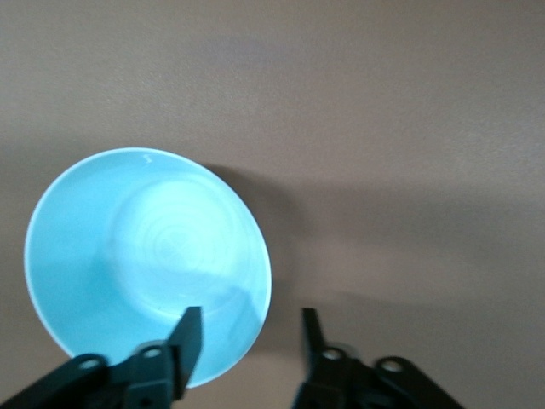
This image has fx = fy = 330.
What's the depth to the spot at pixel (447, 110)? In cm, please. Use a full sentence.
The z-distance from the camera to the spot at pixel (447, 110) is 17.4 centimetres.
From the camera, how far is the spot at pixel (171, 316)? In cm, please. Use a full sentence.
In camera coordinates, the spot at pixel (171, 316) has a depth of 19.7 centimetres.
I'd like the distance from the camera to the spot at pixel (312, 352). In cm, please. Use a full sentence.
From where the picture was taken, the spot at pixel (312, 352) is about 11.9 centimetres away.
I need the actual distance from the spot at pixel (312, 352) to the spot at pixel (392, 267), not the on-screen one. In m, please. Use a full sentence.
From the spot at pixel (312, 352) to the spot at pixel (392, 267) it is 0.089 metres.
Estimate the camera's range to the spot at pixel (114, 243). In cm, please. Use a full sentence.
The estimated depth of the spot at pixel (114, 243) from the camera is 19.0 centimetres.
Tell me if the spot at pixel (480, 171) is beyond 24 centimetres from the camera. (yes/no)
no
